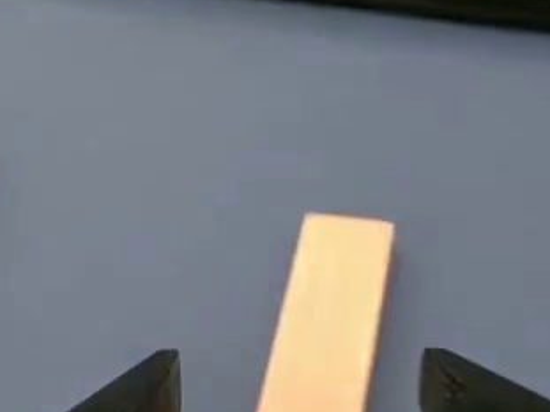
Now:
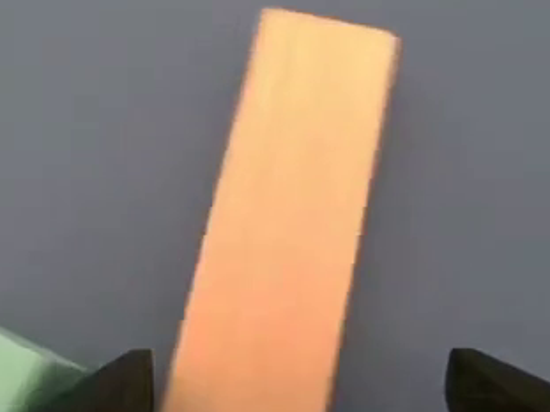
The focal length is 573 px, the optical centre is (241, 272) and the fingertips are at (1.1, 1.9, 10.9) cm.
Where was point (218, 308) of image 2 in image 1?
out of view
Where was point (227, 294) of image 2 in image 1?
[278, 409]
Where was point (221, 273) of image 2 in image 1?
[275, 396]
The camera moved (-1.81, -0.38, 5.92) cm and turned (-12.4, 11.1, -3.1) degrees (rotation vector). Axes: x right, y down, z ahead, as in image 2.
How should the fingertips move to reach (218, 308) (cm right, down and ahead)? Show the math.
Same point in image 1: out of view, so can't triangulate
Depth ≈ 10.1 cm
Right of the camera = (x - centre x) × depth / focal length = (218 - 241) × 10.1 / 573 = -0.4 cm
Down from the camera = (y - centre y) × depth / focal length = (308 - 272) × 10.1 / 573 = 0.6 cm
Offset = (right, down, depth) - fingertips = (-0.4, 0.6, 10.1) - (1.1, 1.9, 10.9) = (-1.5, -1.3, -0.8) cm
Between the fingers? maybe
